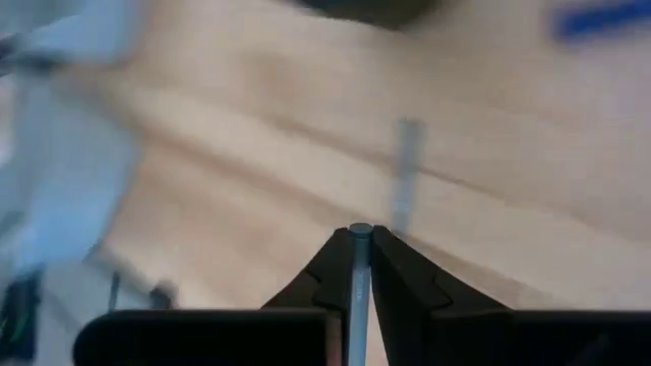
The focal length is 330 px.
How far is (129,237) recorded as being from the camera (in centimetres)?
38.7

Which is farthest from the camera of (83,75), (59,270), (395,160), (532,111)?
(59,270)

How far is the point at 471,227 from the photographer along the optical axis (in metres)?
0.210

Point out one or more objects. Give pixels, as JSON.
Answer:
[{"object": "thin grey stick", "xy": [358, 266]}]

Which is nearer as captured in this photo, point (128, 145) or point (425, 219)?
point (425, 219)

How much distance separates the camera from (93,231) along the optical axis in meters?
0.388

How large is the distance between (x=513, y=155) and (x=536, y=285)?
0.079m

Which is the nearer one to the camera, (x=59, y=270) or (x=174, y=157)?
(x=174, y=157)

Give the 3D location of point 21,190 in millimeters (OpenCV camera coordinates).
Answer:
(-375, 7, 400)

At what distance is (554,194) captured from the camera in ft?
0.614

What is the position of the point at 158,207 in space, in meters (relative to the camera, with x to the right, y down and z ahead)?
(-0.184, 0.025, 0.357)

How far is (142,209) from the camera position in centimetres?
37.1

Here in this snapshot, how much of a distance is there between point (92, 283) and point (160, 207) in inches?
7.52

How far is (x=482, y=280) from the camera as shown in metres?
0.210

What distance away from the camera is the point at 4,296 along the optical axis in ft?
1.686

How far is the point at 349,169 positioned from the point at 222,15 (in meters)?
0.183

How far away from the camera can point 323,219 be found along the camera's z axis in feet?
0.855

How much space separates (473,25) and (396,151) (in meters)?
0.090
